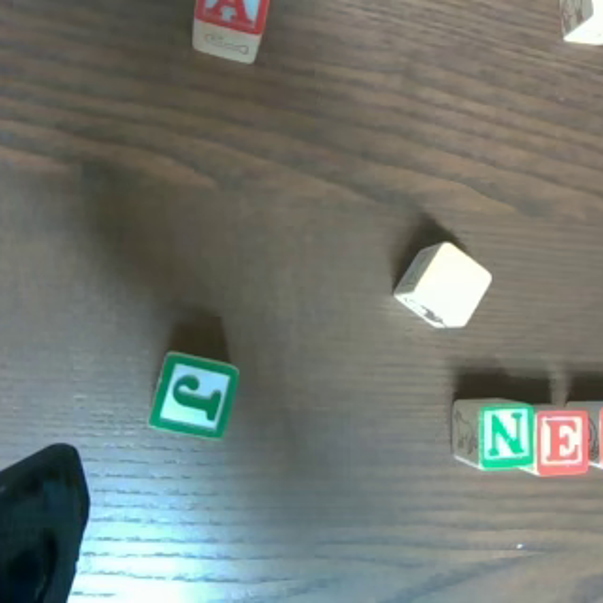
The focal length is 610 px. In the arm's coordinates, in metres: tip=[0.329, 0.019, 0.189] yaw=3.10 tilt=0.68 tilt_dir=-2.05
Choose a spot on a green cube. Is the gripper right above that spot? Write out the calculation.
Green cube: at (196, 387)
Spot straight below the gripper: (235, 397)
Error right in the image: about -0.019 m
Error up in the image: about 0.006 m
Image right, in the arm's axes = (cos(yaw), sin(yaw)) = (cos(3.10), sin(3.10)) = (-0.999, 0.042)
Image up, in the arm's axes = (-sin(yaw), cos(yaw)) = (-0.042, -0.999)
Move = error right * image right + error up * image up = -0.019 * (-0.999, 0.042) + 0.006 * (-0.042, -0.999) = (0.019, -0.007) m
Goal = tip + move = (0.329, 0.019) + (0.019, -0.007) = (0.348, 0.012) m
Length of the move = sqrt(0.019^2 + (-0.007)^2) = 0.02025 m
Lined up (within 0.02 m)? 0.02025 >= 0.02, so no
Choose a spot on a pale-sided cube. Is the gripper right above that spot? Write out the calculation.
Pale-sided cube: at (598, 0)
Spot straight below the gripper: (235, 397)
Error right in the image: about 0.181 m
Error up in the image: about 0.213 m
Image right, in the arm's axes = (cos(yaw), sin(yaw)) = (cos(3.10), sin(3.10)) = (-0.999, 0.042)
Image up, in the arm's axes = (-sin(yaw), cos(yaw)) = (-0.042, -0.999)
Move = error right * image right + error up * image up = 0.181 * (-0.999, 0.042) + 0.213 * (-0.042, -0.999) = (-0.190, -0.205) m
Goal = tip + move = (0.329, 0.019) + (-0.190, -0.205) = (0.139, -0.186) m
Length of the move = sqrt((-0.190)^2 + (-0.205)^2) = 0.280 m
Lined up (within 0.02 m)? 0.280 >= 0.02, so no
